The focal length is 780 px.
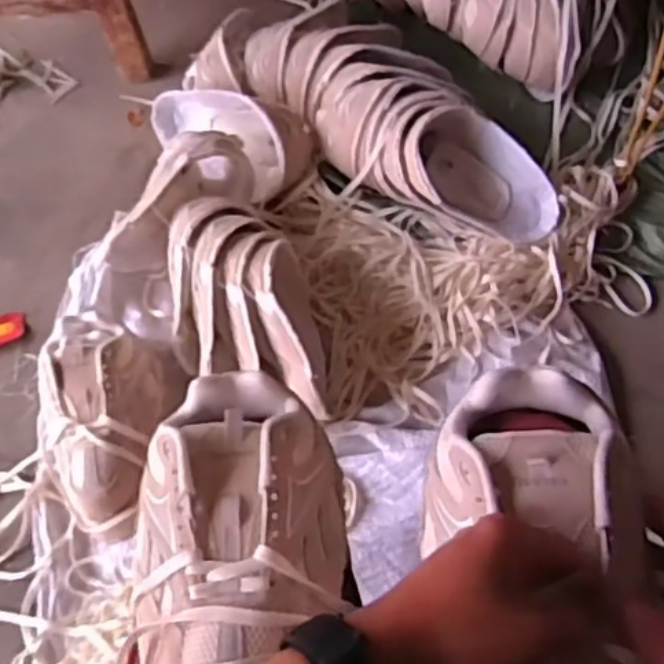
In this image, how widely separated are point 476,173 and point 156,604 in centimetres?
81.2

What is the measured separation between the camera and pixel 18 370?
43.26 inches

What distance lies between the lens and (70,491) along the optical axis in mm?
984

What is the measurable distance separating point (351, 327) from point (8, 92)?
73.1 cm

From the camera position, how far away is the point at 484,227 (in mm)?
1109

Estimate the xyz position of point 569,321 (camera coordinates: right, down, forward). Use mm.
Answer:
(338, -16, 1084)

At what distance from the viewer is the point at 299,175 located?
1162 millimetres

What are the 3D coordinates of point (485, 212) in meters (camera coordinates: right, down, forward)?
(0.230, -0.179, 1.144)

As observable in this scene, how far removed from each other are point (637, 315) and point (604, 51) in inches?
18.26

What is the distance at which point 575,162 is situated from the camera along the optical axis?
118.8cm

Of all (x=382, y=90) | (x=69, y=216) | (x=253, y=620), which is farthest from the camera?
(x=69, y=216)

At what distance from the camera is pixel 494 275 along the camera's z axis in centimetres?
107.6

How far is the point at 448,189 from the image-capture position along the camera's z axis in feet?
3.792

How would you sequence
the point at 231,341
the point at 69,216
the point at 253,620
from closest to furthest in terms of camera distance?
1. the point at 253,620
2. the point at 231,341
3. the point at 69,216

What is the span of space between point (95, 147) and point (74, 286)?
0.273m

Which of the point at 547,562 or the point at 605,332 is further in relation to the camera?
the point at 605,332

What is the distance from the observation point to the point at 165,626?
19.71 inches

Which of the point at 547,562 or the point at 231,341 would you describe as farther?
the point at 231,341

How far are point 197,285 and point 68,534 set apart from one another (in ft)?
1.096

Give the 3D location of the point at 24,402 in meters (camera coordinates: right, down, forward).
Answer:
(-0.401, 0.090, 1.080)

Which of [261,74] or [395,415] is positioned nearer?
[395,415]

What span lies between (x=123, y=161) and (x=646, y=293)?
82.7cm

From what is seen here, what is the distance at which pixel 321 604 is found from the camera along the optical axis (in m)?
0.508
